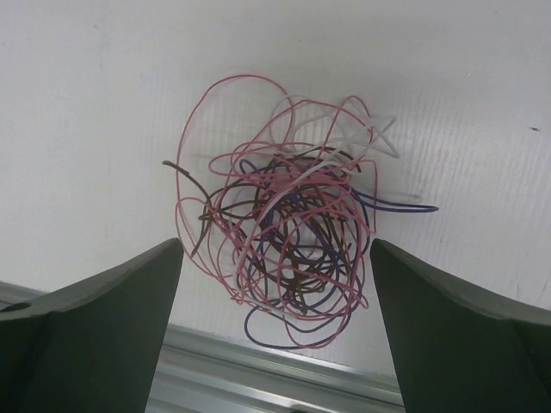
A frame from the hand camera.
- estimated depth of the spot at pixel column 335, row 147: 23 centimeters.
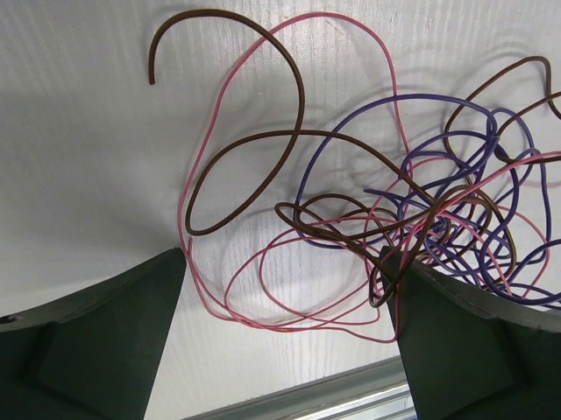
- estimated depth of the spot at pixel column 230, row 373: 21 centimeters.
